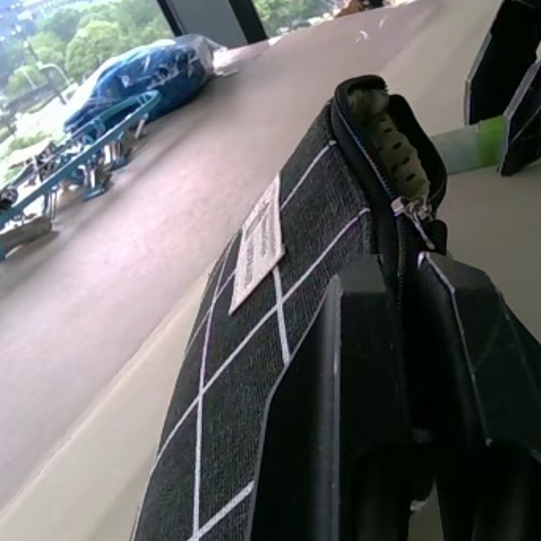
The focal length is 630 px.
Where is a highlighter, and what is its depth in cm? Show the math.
Position in the image: (473, 147)
Opposite edges: (466, 126), (479, 167)
Span in pixels = √((479 − 466)² + (167 − 126)²) = 43 px
Actual span ≈ 2.0 cm
Depth = focal length × actual span / span in pixels = 630 × 2.0 / 43 = 29.3 cm
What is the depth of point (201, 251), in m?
0.354
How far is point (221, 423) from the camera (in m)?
0.146
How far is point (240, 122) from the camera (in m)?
0.546
